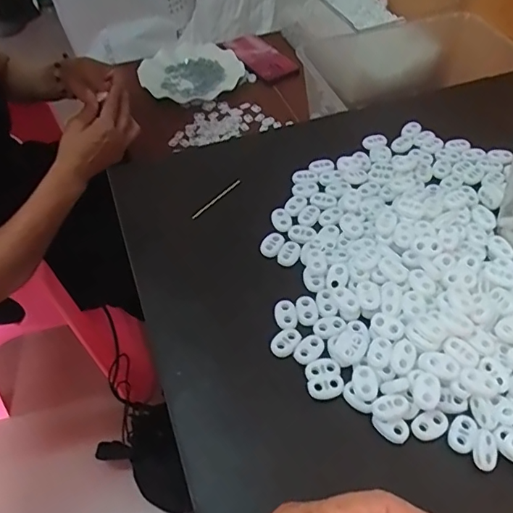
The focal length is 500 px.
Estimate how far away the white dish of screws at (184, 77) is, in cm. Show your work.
Opposite edges: (138, 79), (244, 65)
True size ≈ 19.9 cm
Size in the image = √((244 - 138)² + (79 - 65)²) = 107 px
Depth = focal length × true size / size in the image = 500 × 19.9 / 107 = 93.0 cm
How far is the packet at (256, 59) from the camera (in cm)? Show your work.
Opposite edges: (223, 44), (298, 71)
True size ≈ 15.4 cm
Size in the image = √((298 - 223)² + (71 - 44)²) = 80 px
Depth = focal length × true size / size in the image = 500 × 15.4 / 80 = 96.2 cm
